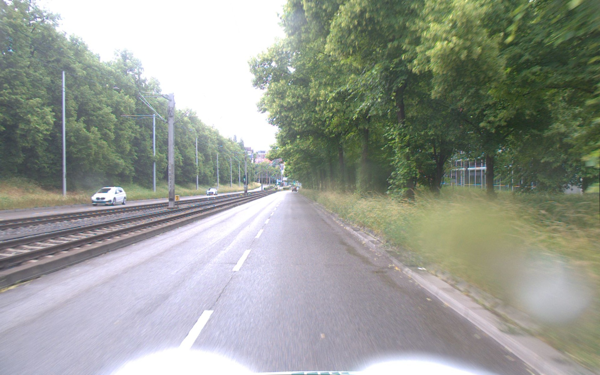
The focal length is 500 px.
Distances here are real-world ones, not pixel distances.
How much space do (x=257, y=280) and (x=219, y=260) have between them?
233 centimetres

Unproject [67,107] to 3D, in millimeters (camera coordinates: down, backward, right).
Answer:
(-6579, -45028, -21199)

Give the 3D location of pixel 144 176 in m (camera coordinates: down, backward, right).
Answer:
(-1.06, -71.98, -22.89)

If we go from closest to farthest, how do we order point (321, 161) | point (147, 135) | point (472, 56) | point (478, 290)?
point (478, 290) < point (472, 56) < point (321, 161) < point (147, 135)

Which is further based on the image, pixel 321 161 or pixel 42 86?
pixel 321 161

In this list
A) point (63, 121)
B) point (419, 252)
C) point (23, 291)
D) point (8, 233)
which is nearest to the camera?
point (23, 291)

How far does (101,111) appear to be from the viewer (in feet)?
175

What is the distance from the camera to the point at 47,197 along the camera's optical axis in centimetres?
3836

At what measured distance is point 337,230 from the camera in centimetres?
1843

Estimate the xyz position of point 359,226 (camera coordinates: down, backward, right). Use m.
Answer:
(1.42, -17.92, 1.95)

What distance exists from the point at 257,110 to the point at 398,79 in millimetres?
20894

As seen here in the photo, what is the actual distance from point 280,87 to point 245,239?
11571 mm

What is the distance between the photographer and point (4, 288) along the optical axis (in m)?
7.15

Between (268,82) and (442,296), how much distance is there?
66.8 feet

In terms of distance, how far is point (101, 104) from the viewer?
5356cm

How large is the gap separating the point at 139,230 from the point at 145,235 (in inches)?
97.0

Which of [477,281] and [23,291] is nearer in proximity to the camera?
[477,281]

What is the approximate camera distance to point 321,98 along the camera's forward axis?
23.4 metres

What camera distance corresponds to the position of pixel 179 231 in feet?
55.9

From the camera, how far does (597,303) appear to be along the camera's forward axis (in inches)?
156

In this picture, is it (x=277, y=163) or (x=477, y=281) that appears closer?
(x=477, y=281)

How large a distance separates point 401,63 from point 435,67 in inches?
131

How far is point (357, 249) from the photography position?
1262 cm
